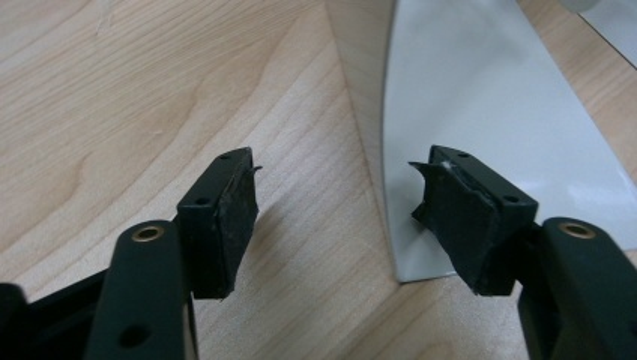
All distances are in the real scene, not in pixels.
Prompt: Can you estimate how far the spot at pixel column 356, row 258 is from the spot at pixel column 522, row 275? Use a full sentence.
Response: A string stretched from the spot at pixel column 522, row 275 to the spot at pixel column 356, row 258 would measure 0.047 m.

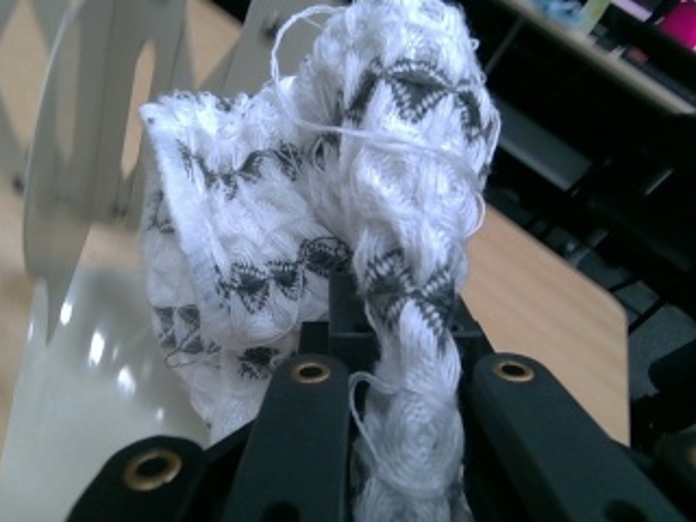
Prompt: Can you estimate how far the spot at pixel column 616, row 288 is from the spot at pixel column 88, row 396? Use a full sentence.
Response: A string stretched from the spot at pixel column 88, row 396 to the spot at pixel column 616, row 288 would measure 2.031 m.

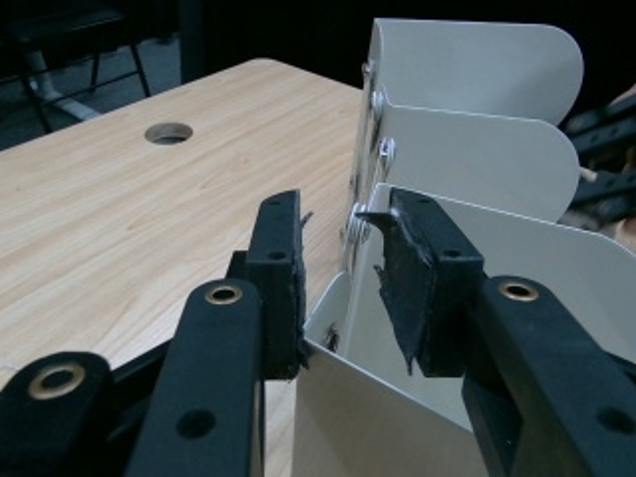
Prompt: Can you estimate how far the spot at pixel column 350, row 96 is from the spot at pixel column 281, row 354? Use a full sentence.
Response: A string stretched from the spot at pixel column 281, row 354 to the spot at pixel column 350, row 96 would measure 0.521 m.

